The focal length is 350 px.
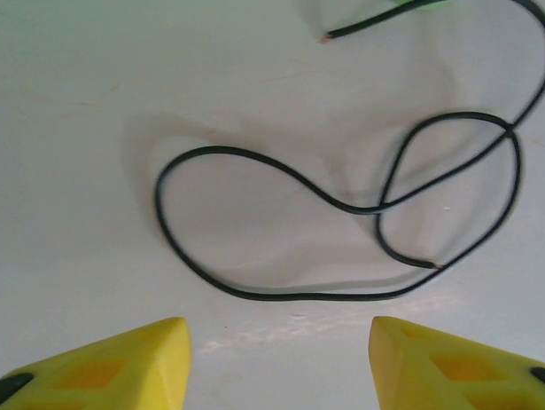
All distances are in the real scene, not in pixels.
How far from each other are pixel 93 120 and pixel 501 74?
17.7 cm

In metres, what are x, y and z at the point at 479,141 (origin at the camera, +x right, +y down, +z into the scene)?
(0.094, -0.029, 0.157)

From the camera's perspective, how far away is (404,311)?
0.164m

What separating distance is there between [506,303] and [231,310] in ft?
0.437

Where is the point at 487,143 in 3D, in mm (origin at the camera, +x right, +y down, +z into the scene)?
(98, -28, 157)

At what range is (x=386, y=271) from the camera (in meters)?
0.160

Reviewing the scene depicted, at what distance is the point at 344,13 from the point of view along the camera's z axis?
0.474 ft

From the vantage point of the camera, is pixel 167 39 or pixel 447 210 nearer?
pixel 167 39

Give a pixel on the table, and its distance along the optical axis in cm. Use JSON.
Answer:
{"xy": [78, 126], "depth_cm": 14.0}

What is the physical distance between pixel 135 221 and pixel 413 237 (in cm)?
12.4

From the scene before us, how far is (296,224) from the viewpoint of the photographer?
0.504ft

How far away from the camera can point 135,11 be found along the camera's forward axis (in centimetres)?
13.7

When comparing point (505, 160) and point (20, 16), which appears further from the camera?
point (505, 160)

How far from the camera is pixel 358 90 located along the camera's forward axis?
14.9cm

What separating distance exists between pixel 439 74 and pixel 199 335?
0.514 ft

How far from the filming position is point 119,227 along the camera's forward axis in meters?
0.147

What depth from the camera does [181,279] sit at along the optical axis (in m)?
0.152

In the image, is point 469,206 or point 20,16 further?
point 469,206
